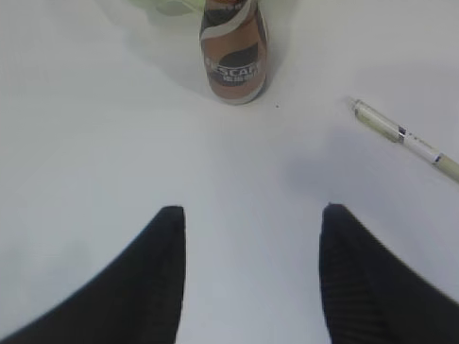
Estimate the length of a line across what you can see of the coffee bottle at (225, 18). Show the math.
Real size ≈ 4.4 cm
Edge pixels: (203, 18), (262, 18)
Size in pixels = 262 − 203 = 59 px
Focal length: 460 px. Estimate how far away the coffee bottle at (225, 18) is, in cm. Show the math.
Depth = focal length × real size / size in pixels = 460 × 4.4 / 59 = 34.3 cm
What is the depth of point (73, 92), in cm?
44.6
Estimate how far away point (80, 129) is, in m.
0.43
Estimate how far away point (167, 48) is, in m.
0.46
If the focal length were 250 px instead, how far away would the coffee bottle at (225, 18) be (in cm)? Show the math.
Depth = focal length × real size / size in pixels = 250 × 4.4 / 59 = 18.6 cm
